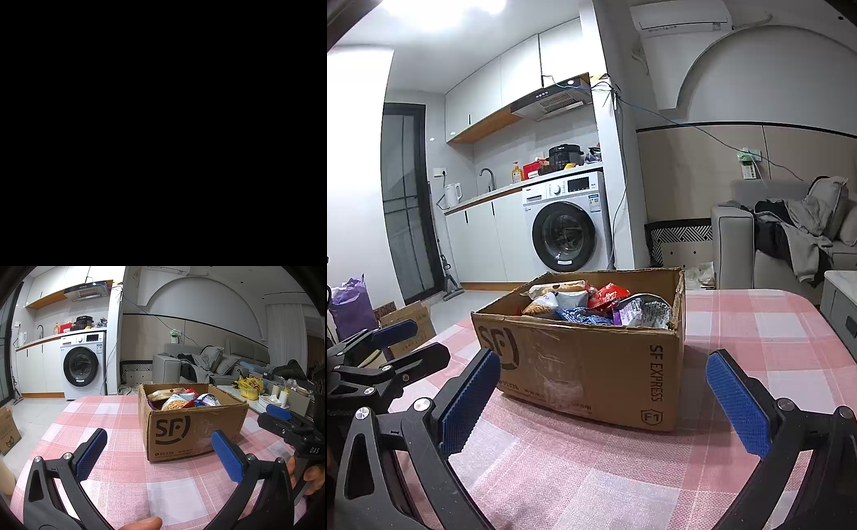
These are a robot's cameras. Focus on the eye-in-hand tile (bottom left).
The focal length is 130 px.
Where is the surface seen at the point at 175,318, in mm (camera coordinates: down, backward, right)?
(-1706, -2431, 365)

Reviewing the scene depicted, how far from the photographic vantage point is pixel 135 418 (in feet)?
1.562

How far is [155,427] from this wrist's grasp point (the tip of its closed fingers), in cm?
10.5

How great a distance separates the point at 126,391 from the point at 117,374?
404 millimetres

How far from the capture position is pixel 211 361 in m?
2.169

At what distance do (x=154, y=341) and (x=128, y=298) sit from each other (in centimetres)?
114.8

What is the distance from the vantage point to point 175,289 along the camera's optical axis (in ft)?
7.154

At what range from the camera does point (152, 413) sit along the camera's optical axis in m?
0.222

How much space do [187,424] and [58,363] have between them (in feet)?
7.536

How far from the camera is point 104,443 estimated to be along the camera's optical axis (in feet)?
0.338

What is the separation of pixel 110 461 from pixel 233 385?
167.1cm

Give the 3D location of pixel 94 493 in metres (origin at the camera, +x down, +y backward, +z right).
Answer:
(0.196, -0.166, -0.128)

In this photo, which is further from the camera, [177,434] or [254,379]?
[254,379]

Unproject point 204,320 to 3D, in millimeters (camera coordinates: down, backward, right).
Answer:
(-1816, -2561, 1098)

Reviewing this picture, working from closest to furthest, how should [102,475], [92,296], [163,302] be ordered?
[102,475] < [92,296] < [163,302]

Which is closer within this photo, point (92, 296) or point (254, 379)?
point (254, 379)

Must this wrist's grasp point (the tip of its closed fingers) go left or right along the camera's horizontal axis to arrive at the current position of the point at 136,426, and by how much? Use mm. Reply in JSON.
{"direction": "left", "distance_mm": 78}

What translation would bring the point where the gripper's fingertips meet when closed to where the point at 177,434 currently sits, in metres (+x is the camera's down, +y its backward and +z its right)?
(0.046, -0.118, 0.037)

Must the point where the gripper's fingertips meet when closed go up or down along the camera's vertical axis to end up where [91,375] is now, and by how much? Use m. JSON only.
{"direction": "up", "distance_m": 0.340}

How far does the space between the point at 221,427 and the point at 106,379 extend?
204.8cm

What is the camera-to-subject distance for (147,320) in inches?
92.05

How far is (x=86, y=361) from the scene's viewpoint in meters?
1.772

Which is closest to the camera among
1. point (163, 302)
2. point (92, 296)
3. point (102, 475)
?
point (102, 475)

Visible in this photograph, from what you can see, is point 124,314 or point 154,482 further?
point 124,314

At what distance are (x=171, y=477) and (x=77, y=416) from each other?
0.430 metres

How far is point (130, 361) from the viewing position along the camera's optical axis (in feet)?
8.461

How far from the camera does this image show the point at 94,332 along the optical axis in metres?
1.628
